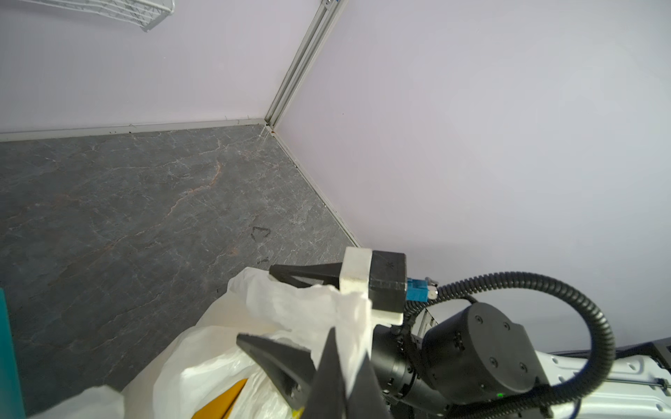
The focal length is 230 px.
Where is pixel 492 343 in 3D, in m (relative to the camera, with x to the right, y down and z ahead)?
(0.107, 0.090, 0.166)

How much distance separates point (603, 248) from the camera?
494 millimetres

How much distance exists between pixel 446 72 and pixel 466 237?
382 millimetres

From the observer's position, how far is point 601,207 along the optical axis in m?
0.477

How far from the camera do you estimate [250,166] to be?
621 mm

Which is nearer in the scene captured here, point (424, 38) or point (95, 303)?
point (95, 303)

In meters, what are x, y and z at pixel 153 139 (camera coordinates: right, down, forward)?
(-0.391, -0.130, 0.494)

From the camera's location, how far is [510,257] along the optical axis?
584mm

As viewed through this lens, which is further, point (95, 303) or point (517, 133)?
point (517, 133)

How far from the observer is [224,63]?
542 mm

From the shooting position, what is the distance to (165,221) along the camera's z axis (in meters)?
0.425

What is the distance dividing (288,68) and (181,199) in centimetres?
46.3

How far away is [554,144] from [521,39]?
0.204 meters

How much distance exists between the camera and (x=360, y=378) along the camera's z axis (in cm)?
6.6

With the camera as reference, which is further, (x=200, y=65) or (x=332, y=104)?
(x=332, y=104)

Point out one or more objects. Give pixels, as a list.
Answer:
- loose strap (297, 304)

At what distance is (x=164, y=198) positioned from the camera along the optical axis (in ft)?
1.461

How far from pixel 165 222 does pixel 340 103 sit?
1.658 feet
